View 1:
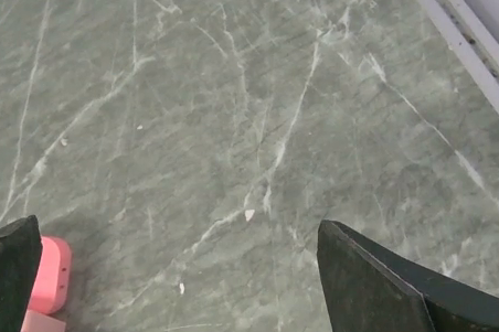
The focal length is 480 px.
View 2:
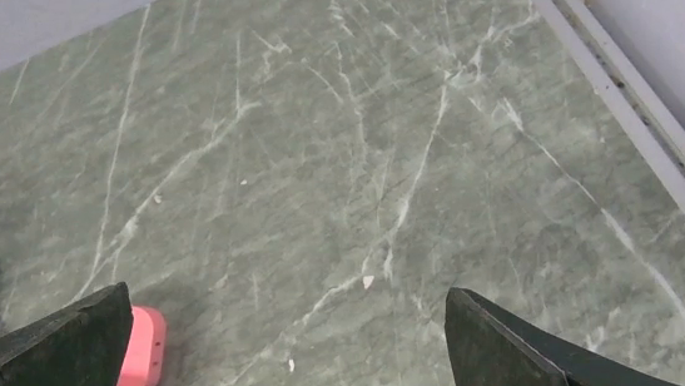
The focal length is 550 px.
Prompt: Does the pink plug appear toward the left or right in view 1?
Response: left

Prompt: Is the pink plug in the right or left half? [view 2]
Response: left

